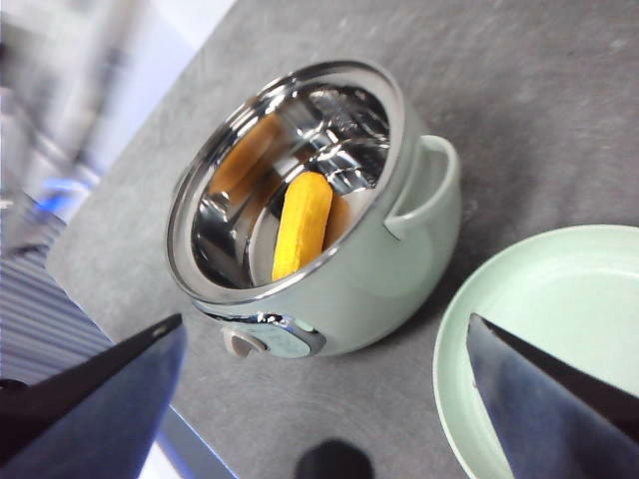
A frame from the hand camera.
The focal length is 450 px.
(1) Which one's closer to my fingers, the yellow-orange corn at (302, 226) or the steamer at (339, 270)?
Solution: Looks like the steamer.
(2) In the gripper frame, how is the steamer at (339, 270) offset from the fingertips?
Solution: The fingertips will meet the steamer at (339, 270) after a gripper-frame move of 0.9 cm to the right, 5.5 cm down and 15.3 cm forward.
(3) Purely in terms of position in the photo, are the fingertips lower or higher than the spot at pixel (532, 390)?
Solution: In the photo, the fingertips appear higher than the spot at pixel (532, 390).
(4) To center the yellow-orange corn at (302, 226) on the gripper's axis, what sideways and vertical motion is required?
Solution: The gripper should go 2.1 cm to the left and 5.9 cm down.
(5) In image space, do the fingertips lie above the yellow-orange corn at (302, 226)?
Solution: No.
